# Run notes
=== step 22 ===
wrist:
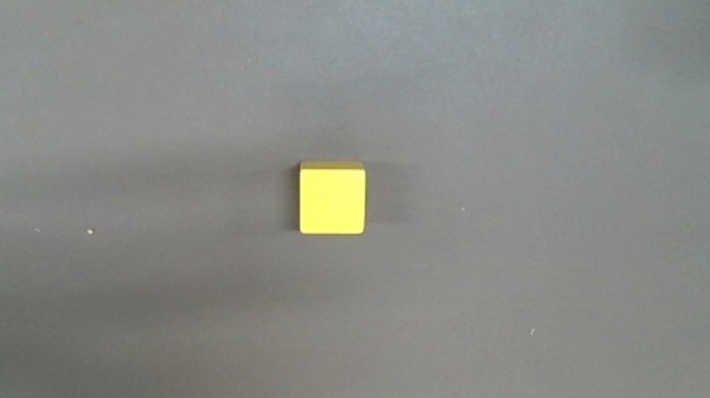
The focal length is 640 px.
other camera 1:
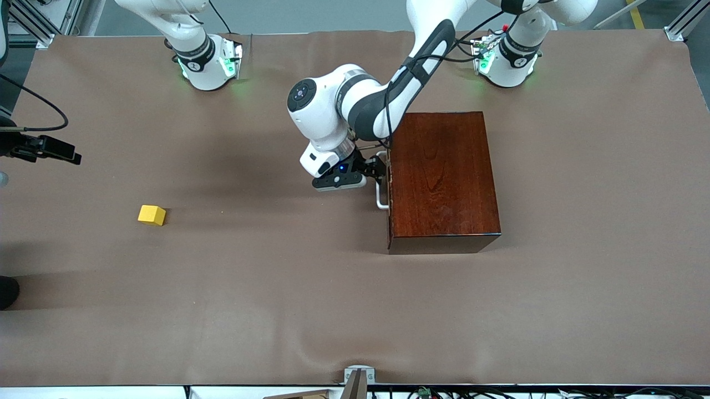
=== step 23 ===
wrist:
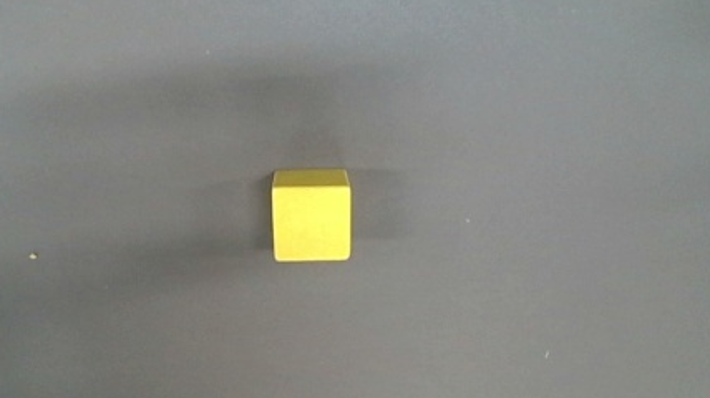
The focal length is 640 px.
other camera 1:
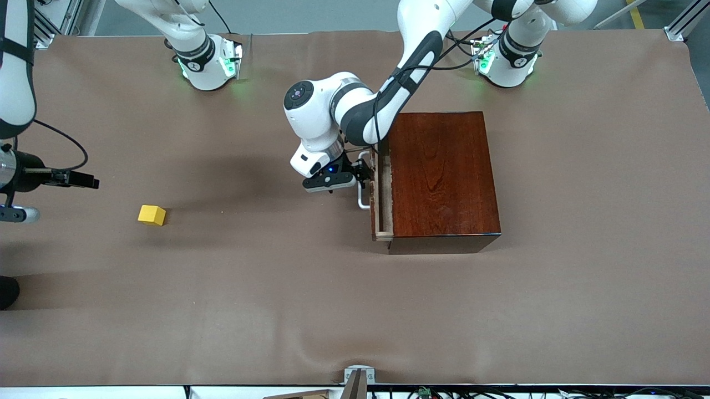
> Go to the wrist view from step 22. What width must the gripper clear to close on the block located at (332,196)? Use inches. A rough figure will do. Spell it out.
two inches
